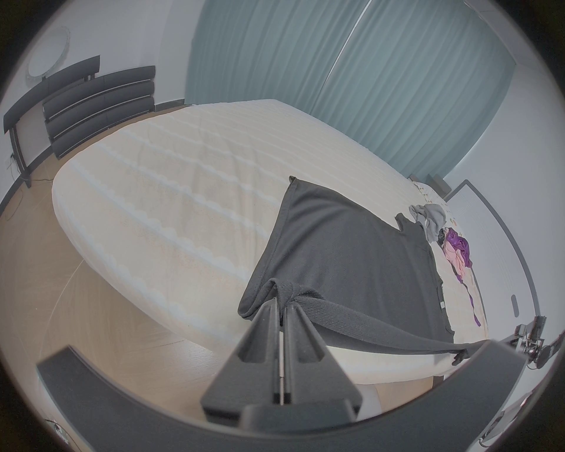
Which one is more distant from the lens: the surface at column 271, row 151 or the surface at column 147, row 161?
the surface at column 271, row 151
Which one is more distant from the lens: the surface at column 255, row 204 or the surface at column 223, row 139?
the surface at column 223, row 139
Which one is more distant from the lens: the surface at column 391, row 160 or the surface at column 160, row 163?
the surface at column 391, row 160
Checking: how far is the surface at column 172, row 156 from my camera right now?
10.3 inches
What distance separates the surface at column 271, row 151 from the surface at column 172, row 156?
10.0 inches
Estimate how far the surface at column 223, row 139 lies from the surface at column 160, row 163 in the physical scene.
7.4 inches
